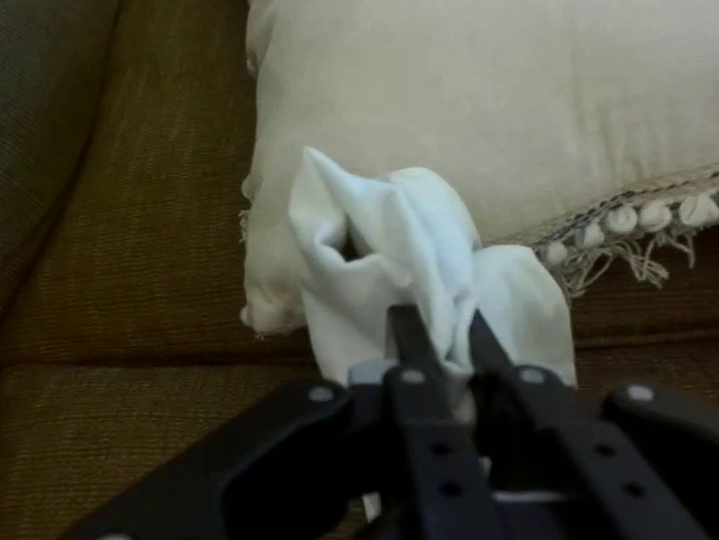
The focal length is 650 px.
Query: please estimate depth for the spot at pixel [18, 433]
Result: approximately 37.0 centimetres
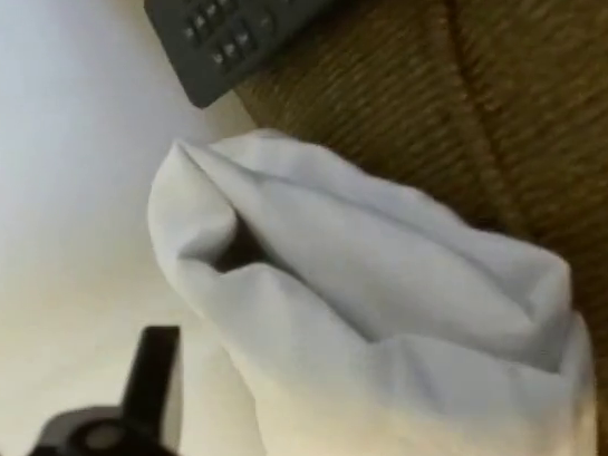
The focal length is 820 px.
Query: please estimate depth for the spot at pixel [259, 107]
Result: approximately 30.7 centimetres
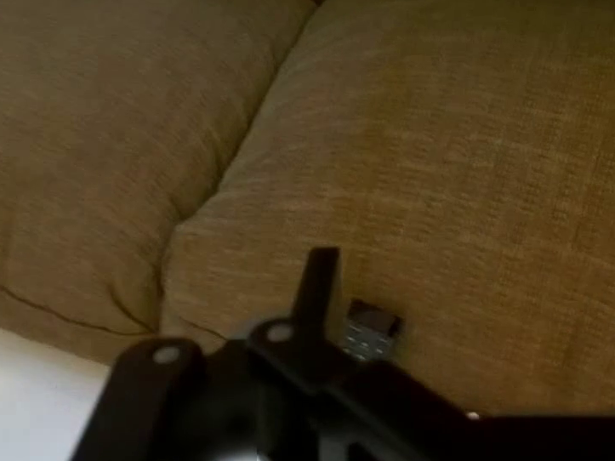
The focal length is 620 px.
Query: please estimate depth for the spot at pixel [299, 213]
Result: approximately 55.0 centimetres
